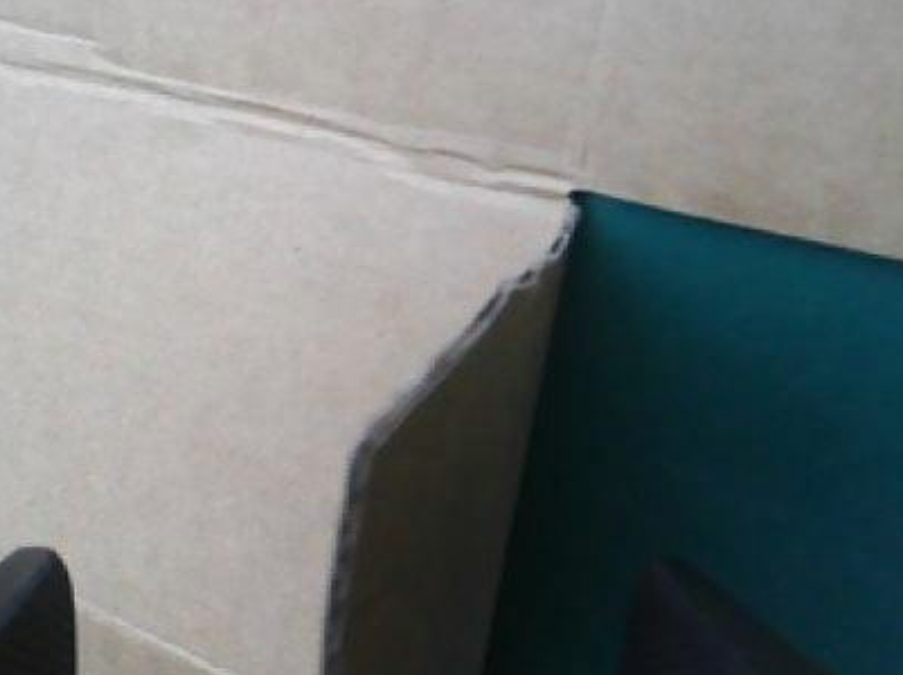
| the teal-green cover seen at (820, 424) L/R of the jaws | right |
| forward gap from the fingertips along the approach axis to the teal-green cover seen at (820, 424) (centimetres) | 2.5 |
